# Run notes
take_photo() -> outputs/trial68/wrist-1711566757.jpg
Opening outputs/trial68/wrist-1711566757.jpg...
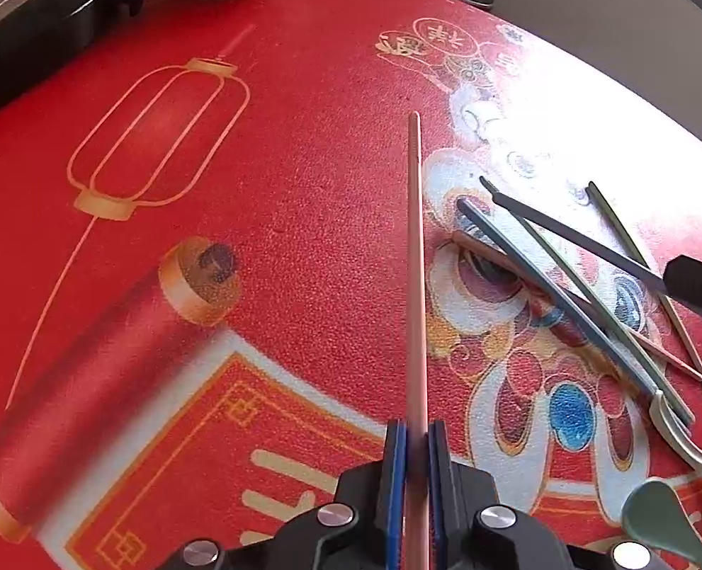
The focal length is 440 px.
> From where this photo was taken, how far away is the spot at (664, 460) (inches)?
8.1 inches
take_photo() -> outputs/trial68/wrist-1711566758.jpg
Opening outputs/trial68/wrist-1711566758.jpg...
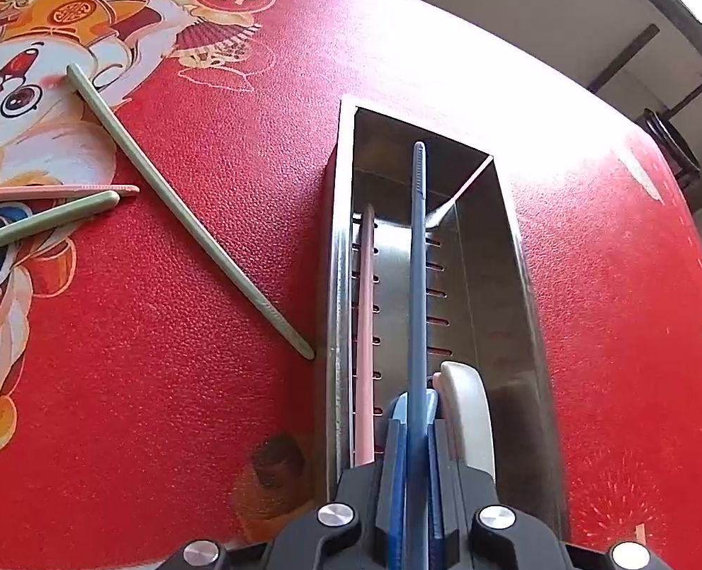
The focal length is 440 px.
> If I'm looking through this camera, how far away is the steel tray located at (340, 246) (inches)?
6.2 inches
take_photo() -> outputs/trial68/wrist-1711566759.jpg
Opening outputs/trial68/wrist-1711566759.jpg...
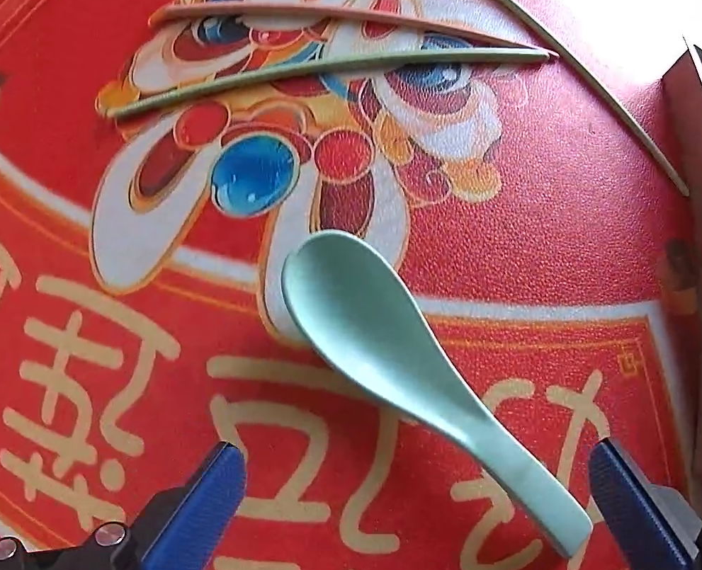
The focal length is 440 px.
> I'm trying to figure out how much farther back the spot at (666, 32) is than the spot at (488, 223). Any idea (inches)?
3.5 inches
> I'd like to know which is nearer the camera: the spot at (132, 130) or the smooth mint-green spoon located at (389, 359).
the smooth mint-green spoon located at (389, 359)
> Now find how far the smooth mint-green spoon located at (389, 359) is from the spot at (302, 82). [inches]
5.2 inches
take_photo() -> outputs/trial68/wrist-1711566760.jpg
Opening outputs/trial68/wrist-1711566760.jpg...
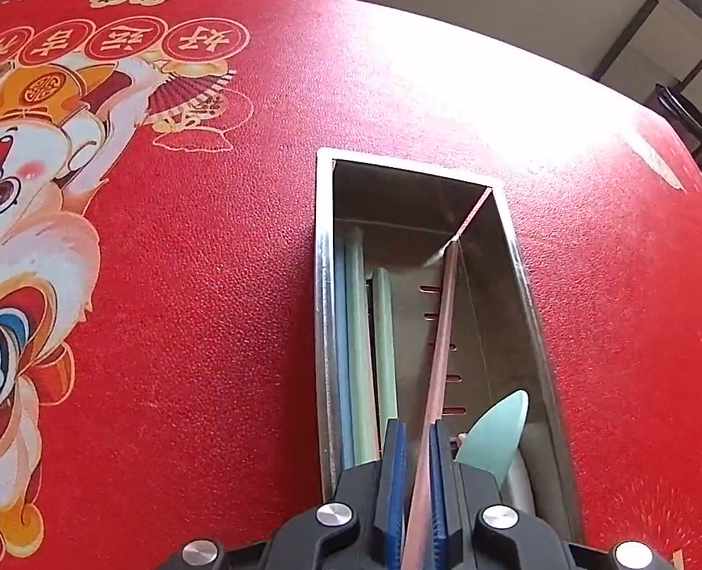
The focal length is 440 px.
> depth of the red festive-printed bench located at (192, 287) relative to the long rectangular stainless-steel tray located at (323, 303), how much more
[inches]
1.4 inches
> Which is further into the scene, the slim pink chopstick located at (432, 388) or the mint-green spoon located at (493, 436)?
the slim pink chopstick
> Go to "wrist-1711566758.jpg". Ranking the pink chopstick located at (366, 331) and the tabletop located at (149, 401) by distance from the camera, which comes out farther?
the pink chopstick
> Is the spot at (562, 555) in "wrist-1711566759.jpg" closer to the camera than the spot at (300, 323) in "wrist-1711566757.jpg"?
yep
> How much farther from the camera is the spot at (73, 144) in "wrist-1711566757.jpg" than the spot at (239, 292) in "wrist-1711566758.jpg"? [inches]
1.7 inches
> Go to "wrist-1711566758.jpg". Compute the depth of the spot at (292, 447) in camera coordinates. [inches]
6.1 inches
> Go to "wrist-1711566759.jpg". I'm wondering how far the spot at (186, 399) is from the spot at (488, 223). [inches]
5.2 inches
